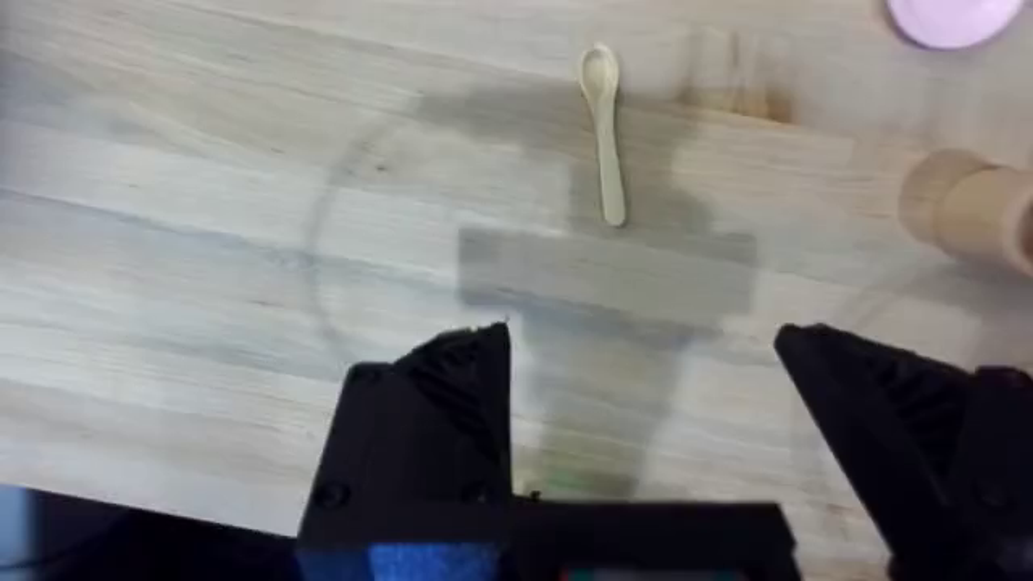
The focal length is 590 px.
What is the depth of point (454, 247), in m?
0.388
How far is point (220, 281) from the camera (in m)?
0.400
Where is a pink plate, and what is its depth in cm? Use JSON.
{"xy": [941, 23], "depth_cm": 34.2}
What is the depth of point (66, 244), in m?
0.398
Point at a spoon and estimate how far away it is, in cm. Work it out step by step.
Location: (601, 71)
Edge pixels: (597, 44), (606, 220)
Span in pixels = √((606 - 597)² + (220 - 44)²) = 176 px
True span ≈ 10.6 cm
Distance from the camera = focal length · true span / span in pixels = 590 · 10.6 / 176 = 35.5 cm
